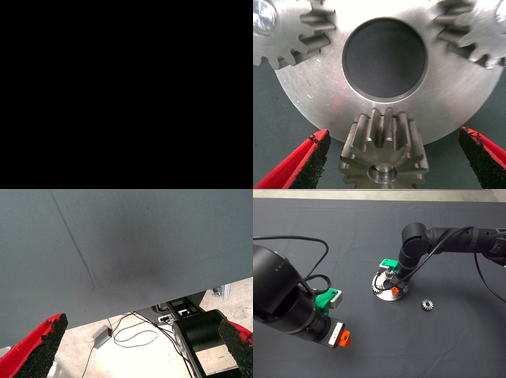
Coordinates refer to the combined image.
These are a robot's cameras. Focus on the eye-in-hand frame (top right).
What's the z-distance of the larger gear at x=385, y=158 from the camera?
Maybe 81 millimeters.
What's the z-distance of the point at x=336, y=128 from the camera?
Maybe 109 millimeters.
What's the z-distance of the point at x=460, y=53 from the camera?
Maybe 70 millimeters.
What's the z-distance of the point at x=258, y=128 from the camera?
Maybe 123 millimeters.
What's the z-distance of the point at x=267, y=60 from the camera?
Maybe 67 millimeters.
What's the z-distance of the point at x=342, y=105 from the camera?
Maybe 101 millimeters.
